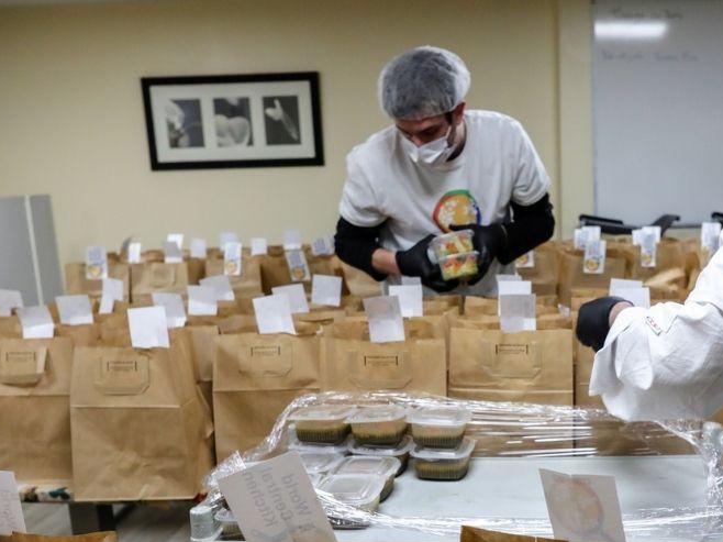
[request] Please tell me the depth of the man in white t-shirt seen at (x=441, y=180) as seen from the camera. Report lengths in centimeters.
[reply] 283.9 centimeters.
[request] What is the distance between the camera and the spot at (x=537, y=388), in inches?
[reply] 85.1 inches.
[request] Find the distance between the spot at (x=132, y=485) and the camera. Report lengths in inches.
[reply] 89.0 inches.
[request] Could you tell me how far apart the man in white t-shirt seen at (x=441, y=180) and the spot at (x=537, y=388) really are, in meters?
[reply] 0.873 meters.
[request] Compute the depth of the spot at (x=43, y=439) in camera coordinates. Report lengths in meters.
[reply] 2.325 meters.
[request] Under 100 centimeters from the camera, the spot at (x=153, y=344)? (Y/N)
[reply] N.
